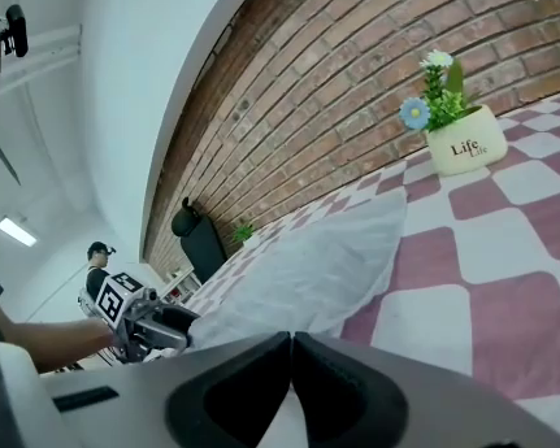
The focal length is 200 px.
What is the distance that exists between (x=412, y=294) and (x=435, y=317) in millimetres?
32

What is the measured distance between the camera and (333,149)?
1.943 ft

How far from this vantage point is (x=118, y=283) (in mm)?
286

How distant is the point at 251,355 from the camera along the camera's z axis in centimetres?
7.7

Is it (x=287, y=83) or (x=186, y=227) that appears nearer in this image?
(x=287, y=83)

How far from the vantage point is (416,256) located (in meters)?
0.170

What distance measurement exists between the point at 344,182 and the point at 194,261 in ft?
3.691

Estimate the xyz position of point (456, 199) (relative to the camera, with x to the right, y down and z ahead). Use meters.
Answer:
(0.220, -0.035, 0.192)

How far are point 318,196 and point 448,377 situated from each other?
69.7cm

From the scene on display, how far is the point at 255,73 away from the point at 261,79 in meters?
0.035

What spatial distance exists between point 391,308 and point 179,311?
14.43 inches

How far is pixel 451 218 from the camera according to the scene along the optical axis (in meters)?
0.174

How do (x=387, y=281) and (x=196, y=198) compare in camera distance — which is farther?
(x=196, y=198)

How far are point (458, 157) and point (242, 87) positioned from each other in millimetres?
699

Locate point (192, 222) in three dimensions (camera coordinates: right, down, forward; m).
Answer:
(-0.533, -0.012, 1.160)

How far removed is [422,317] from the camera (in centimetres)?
11.4

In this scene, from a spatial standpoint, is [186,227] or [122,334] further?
[186,227]

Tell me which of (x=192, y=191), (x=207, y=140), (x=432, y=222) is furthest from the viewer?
(x=192, y=191)

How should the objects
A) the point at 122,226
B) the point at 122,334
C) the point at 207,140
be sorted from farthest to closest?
the point at 122,226 → the point at 207,140 → the point at 122,334

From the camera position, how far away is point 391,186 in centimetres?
36.7

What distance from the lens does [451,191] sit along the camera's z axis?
0.694 ft

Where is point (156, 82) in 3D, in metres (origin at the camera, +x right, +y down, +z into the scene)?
(-0.516, -0.588, 0.654)

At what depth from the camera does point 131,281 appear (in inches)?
12.72
